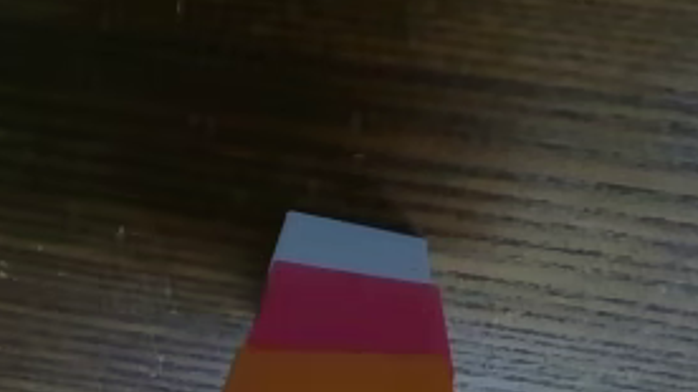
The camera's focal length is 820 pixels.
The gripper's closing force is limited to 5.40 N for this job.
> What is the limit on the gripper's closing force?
The closing force is limited to 5.40 N.
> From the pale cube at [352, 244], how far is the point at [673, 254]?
59 millimetres.
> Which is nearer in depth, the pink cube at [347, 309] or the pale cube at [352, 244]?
The pink cube.
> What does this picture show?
Coloured blocks, seemingly in a stack, are seen from above against a dark wood-grain surface.
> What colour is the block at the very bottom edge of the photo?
The block at the bottom edge is orange.
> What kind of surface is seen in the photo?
A dark wood-grain surface
